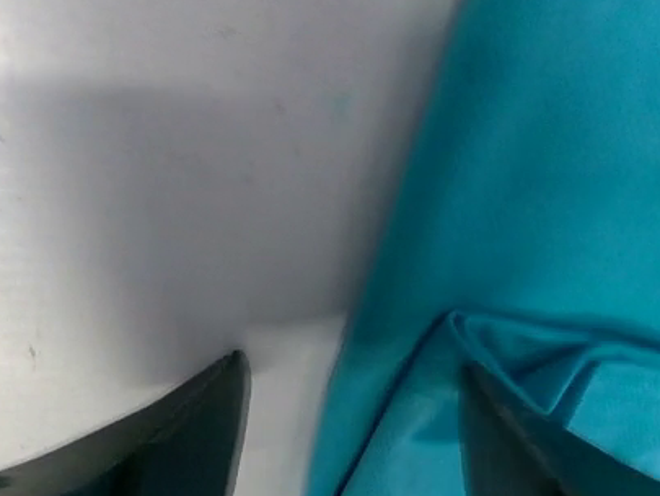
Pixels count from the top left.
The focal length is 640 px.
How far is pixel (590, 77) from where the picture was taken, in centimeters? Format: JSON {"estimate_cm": 12.2}
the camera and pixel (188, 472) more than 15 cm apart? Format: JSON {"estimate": false}
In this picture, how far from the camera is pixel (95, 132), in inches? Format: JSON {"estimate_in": 4.4}
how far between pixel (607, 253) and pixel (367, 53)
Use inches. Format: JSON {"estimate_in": 3.1}
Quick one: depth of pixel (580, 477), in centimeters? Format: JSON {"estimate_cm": 7.7}
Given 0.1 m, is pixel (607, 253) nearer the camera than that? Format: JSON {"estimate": false}
